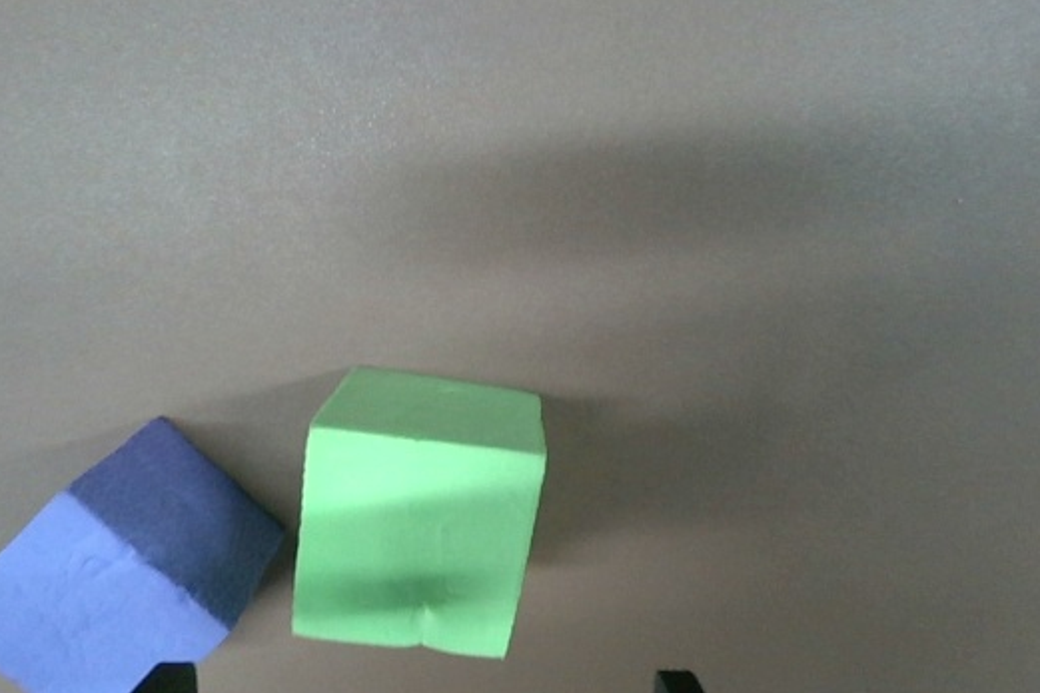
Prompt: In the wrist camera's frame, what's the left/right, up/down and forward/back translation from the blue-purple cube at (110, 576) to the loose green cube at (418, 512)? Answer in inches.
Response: 3.3 in to the right; 0.7 in up; 0.3 in back.

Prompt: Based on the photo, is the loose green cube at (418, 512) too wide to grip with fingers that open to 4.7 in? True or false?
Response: False.

